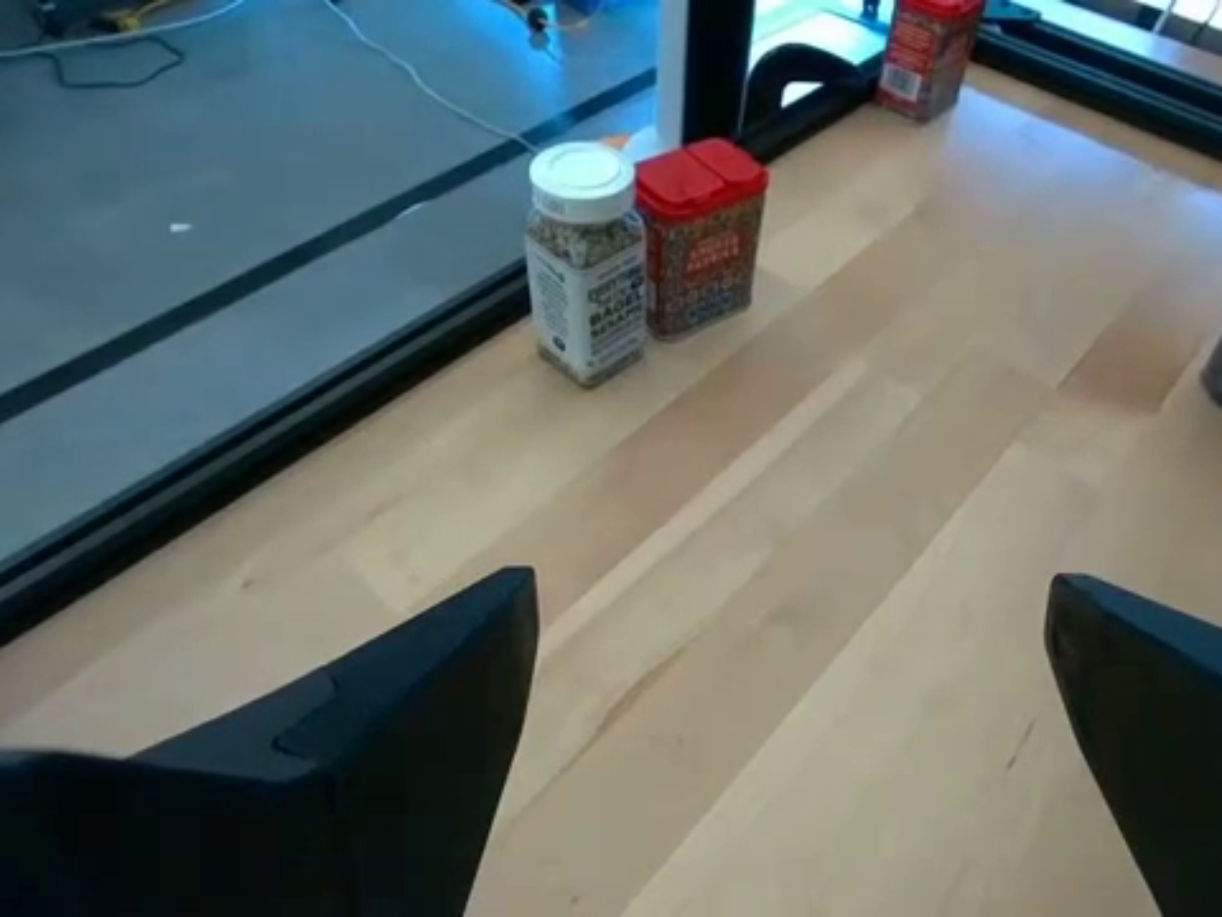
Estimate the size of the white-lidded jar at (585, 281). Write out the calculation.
Physical span ≈ 11.1 cm
Opposite edges: (579, 143), (591, 382)
Apparent span = √((591 - 579)² + (382 - 143)²) = 239 px
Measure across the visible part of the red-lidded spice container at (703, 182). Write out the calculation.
Physical span ≈ 9.4 cm
Opposite edges: (702, 141), (702, 327)
Apparent span = 327 - 141 = 186 px
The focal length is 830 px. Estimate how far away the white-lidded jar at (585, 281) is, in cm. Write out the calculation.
Distance from the camera = focal length · physical span / apparent span = 830 · 11.1 / 239 = 38.5 cm
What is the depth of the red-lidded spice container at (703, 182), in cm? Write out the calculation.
Distance from the camera = focal length · physical span / apparent span = 830 · 9.4 / 186 = 41.9 cm
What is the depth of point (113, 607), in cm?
32.5
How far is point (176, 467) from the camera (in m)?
0.349
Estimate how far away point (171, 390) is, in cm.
153.7
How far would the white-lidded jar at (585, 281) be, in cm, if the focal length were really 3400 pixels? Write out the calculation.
Distance from the camera = focal length · physical span / apparent span = 3400 · 11.1 / 239 = 157.9 cm
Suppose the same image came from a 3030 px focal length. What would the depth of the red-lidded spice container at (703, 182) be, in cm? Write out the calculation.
Distance from the camera = focal length · physical span / apparent span = 3030 · 9.4 / 186 = 153.1 cm
